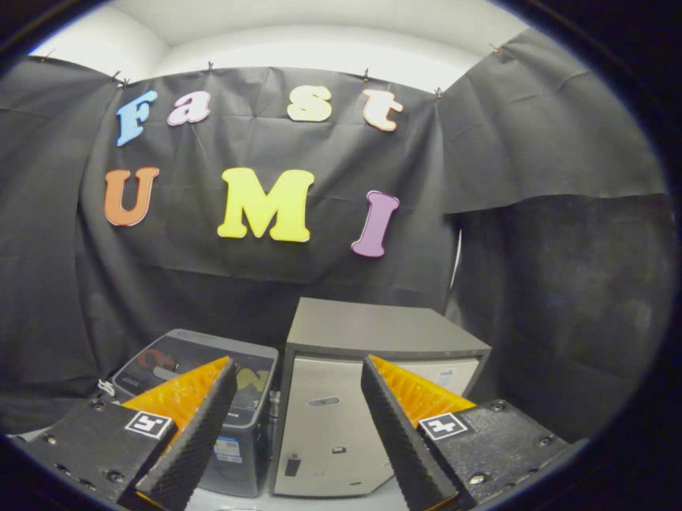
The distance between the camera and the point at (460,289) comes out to 89.8 centimeters.
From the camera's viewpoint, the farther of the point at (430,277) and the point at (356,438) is the point at (430,277).
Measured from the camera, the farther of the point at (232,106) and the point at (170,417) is the point at (232,106).
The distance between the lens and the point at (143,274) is 87.9 centimeters.
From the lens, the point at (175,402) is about 7.3 centimeters away.
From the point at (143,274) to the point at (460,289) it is 134.6 centimeters.
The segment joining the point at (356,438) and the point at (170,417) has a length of 52.4 centimeters.
